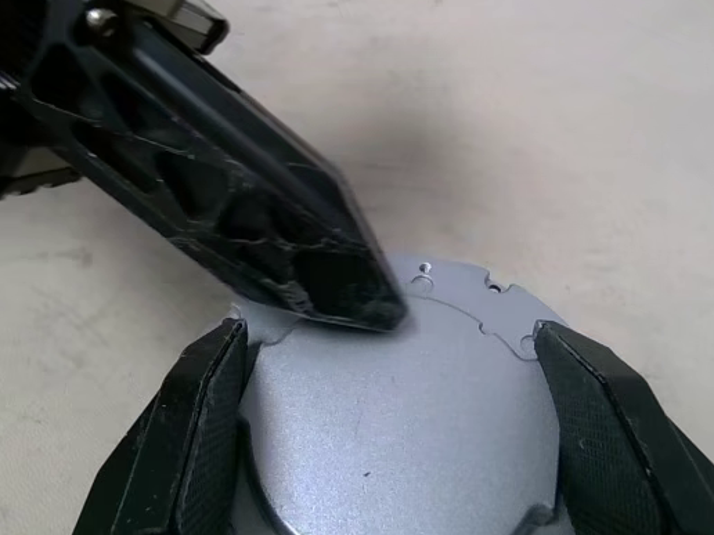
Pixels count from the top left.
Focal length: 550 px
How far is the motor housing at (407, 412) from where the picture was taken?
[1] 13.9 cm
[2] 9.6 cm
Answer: 2
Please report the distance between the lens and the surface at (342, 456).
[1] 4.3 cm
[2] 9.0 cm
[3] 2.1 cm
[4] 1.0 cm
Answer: 2
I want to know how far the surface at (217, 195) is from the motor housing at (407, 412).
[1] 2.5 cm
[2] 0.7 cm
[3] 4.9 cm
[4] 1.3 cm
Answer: 3
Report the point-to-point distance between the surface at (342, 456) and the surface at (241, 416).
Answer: 1.9 cm
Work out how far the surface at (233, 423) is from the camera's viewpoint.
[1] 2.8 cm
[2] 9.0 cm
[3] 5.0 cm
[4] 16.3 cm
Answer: 2
